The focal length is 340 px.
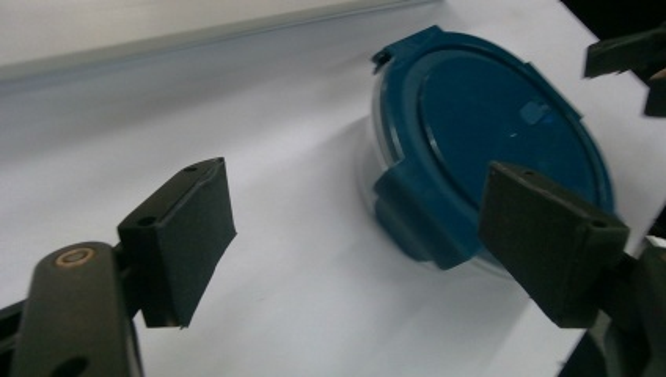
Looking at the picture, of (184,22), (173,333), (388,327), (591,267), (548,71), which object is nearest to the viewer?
(591,267)

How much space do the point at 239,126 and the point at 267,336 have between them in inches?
4.70

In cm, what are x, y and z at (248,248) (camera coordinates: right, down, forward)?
(-4.3, 3.1, 17.5)

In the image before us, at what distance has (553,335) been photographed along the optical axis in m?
0.219

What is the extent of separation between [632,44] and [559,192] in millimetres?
247

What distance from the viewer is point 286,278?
175mm

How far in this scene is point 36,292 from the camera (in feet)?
0.190

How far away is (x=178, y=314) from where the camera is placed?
7.6 cm

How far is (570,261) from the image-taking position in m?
0.074

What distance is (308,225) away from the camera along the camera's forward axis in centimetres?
19.3

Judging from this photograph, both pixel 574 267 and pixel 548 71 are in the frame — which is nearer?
pixel 574 267

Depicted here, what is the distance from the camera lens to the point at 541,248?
8.2 cm

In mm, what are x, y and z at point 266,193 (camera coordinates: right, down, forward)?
(-38, 3, 192)

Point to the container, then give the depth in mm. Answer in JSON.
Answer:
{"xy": [503, 118], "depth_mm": 182}

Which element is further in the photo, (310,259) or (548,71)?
(548,71)

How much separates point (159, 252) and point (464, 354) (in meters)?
0.183

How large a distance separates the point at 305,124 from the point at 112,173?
0.368 feet

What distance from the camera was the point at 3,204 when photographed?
146mm
